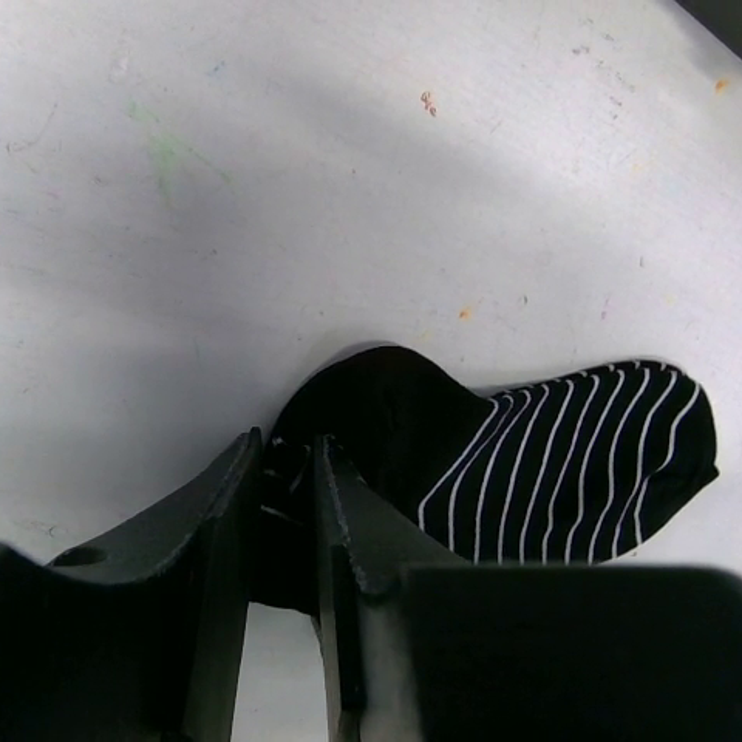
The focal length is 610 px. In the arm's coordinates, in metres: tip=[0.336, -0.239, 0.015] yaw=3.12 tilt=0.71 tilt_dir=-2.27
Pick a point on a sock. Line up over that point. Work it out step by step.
Sock: at (566, 470)
Spot straight below the gripper: (276, 439)
Gap right in the image ≈ 0.104 m
Gap up in the image ≈ -0.031 m
Image right, in the arm's axes = (cos(yaw), sin(yaw)) = (cos(3.12), sin(3.12)) = (-1.000, 0.022)
Image up, in the arm's axes = (-sin(yaw), cos(yaw)) = (-0.022, -1.000)
Move = gap right * image right + gap up * image up = 0.104 * (-1.000, 0.022) + (-0.031) * (-0.022, -1.000) = (-0.103, 0.033) m
Goal = tip + move = (0.336, -0.239) + (-0.103, 0.033) = (0.233, -0.206) m
Distance to move = sqrt((-0.103)^2 + 0.033^2) = 0.108 m
Lined up to begin with (within 0.02 m)? 0.108 >= 0.02, so no
